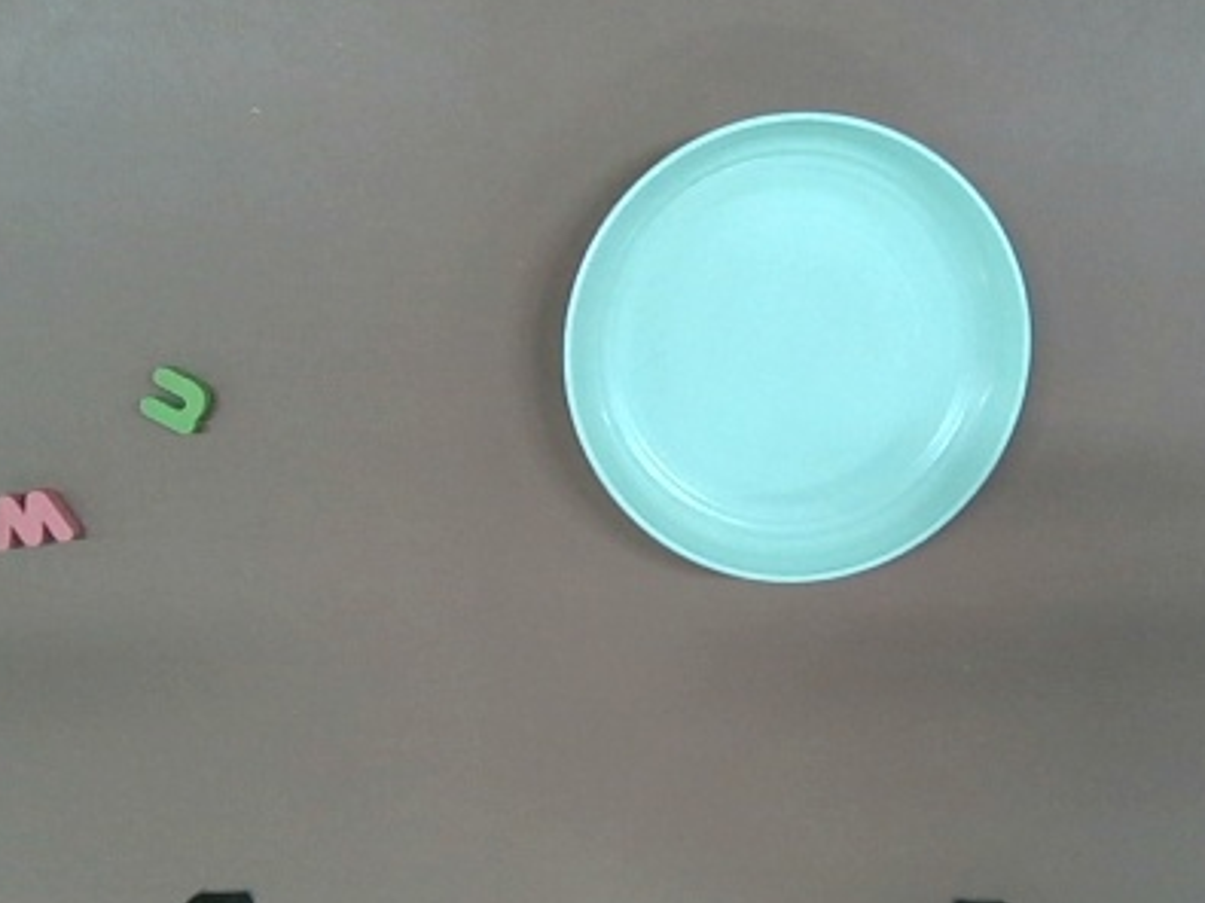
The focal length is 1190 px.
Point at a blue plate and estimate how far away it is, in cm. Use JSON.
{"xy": [794, 349], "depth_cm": 51.7}
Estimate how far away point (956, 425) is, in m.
0.525
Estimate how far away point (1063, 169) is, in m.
0.511
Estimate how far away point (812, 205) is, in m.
0.500
